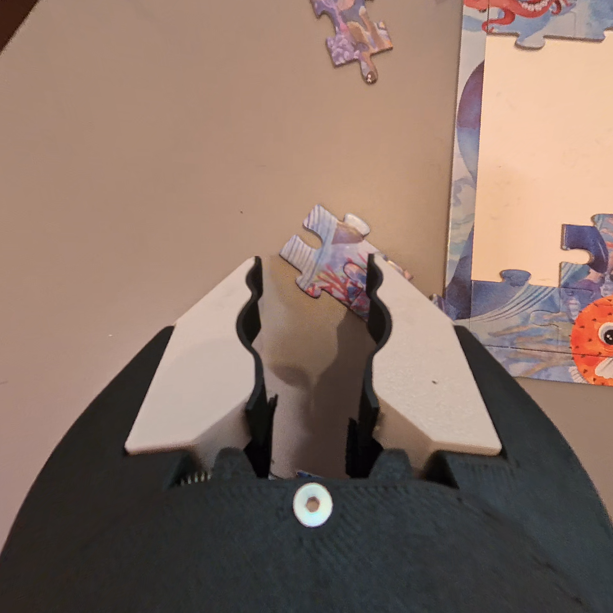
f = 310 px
(1) What is the true 3D distance from the table located at x=127, y=161 to the puzzle board located at x=465, y=161?
1: 18.4 cm
2: 36.1 cm
Solution: 1
(2) depth of the point at x=579, y=253
1: 34.5 cm
2: 16.0 cm
3: 23.5 cm
Solution: 2
(3) Say which is more distant from the camera: the table located at x=127, y=161 or the point at x=551, y=503.
1: the point at x=551, y=503
2: the table located at x=127, y=161
Solution: 2
(4) What's the camera's distance to the puzzle board located at x=465, y=161?
1: 16.0 cm
2: 4.3 cm
3: 8.3 cm
Solution: 1
(5) Range to the point at x=399, y=76?
1: 16.2 cm
2: 26.4 cm
3: 43.0 cm
4: 70.0 cm
Solution: 1
(6) how far the point at x=399, y=76 from the point at x=493, y=590
1: 44.2 cm
2: 20.7 cm
Solution: 2
(7) In the actual world, the point at x=551, y=503 is how far from the point at x=3, y=49?
1: 12.0 cm
2: 7.6 cm
3: 30.2 cm
4: 19.1 cm
Solution: 3
(8) Does the point at x=493, y=590 sit beyond the 3.1 cm mark from the camera?
1: Yes
2: No
Solution: 1
